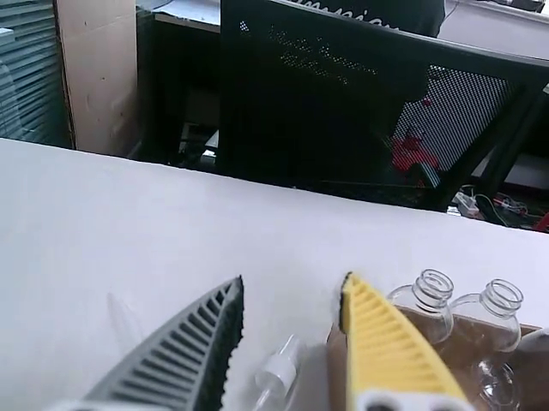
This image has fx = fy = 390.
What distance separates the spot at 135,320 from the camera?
11.5 inches

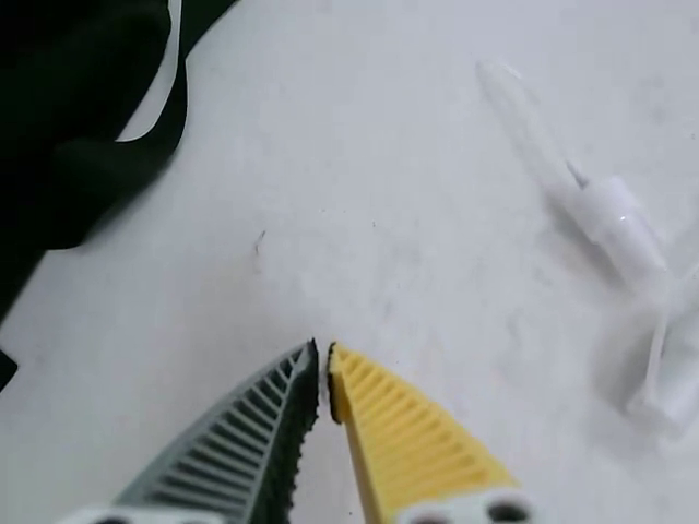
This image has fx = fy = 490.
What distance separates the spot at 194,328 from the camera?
9.1 inches

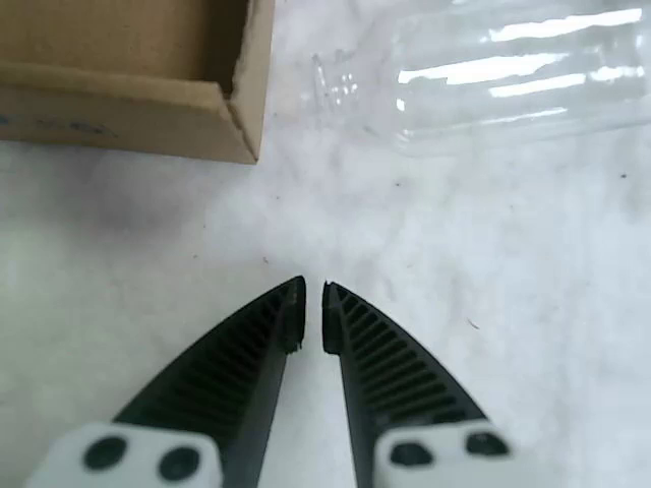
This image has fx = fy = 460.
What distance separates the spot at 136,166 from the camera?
6.8 inches

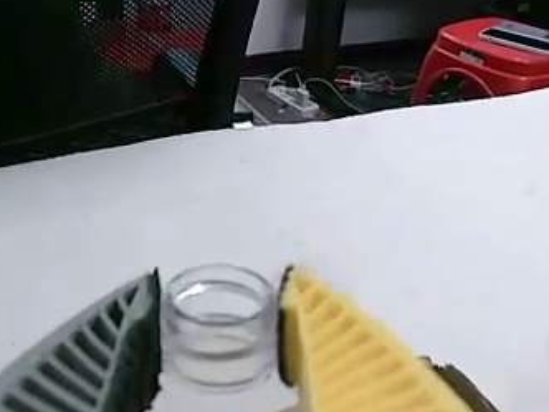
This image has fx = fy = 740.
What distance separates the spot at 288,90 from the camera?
83.9 inches

